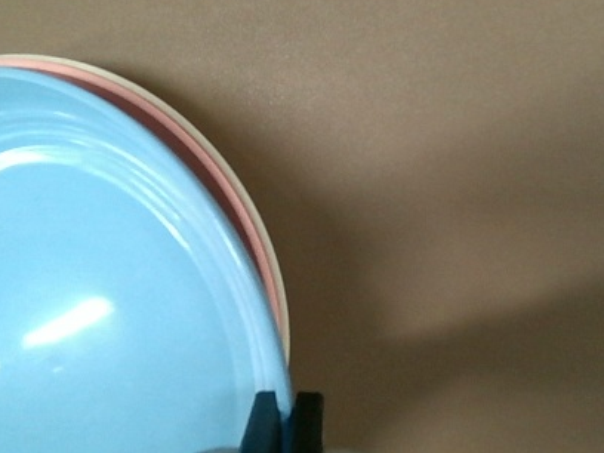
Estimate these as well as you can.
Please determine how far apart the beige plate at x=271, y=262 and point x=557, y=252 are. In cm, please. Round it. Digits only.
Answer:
10
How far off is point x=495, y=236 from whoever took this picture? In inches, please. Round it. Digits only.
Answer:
8
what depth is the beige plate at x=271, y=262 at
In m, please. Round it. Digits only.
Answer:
0.19
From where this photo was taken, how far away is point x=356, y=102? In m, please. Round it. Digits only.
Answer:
0.21
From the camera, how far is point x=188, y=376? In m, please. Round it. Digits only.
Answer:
0.19
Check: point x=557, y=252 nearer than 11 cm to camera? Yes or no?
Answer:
No
